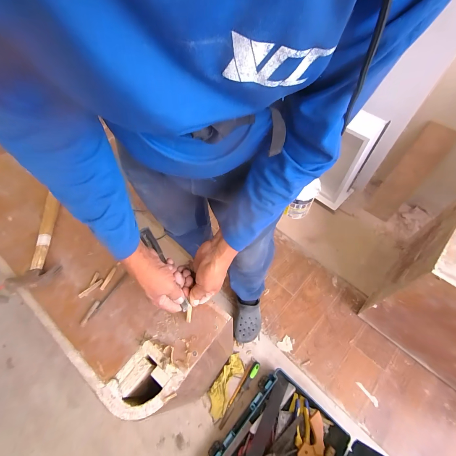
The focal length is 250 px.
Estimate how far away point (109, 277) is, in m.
0.540
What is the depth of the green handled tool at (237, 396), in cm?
93.3
